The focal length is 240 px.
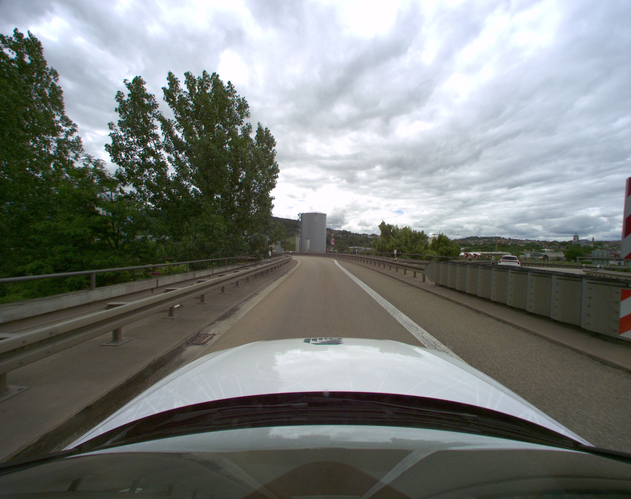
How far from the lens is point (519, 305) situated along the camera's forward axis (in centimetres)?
514

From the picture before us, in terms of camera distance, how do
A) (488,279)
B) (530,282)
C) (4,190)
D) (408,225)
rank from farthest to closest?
(408,225), (4,190), (488,279), (530,282)

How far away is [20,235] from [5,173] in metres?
3.26

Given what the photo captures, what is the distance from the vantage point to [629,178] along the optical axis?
3493mm

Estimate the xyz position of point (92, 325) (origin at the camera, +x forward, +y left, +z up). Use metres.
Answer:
(2.92, 2.82, -0.95)

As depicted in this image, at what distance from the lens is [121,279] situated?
12889 mm

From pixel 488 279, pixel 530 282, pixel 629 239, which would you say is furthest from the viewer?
pixel 488 279

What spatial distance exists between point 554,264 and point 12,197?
70.4m

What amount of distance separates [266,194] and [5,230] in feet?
35.9

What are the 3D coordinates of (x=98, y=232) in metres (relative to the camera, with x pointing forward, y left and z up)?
(11.31, 10.60, 0.74)

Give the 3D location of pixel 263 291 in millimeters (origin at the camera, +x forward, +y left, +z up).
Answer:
(8483, 2043, -1543)

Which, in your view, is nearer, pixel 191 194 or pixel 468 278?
pixel 468 278

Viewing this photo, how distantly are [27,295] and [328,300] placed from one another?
1130 cm

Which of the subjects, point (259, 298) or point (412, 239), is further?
point (412, 239)

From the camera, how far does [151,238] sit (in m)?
14.8

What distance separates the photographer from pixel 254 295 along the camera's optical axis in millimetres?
7808

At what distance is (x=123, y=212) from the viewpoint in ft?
33.7

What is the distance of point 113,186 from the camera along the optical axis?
11.0m

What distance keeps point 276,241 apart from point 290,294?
722 cm

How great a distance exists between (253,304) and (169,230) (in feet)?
26.8

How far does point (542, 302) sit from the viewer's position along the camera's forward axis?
4643mm

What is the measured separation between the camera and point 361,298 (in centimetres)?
724

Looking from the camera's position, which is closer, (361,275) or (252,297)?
(252,297)
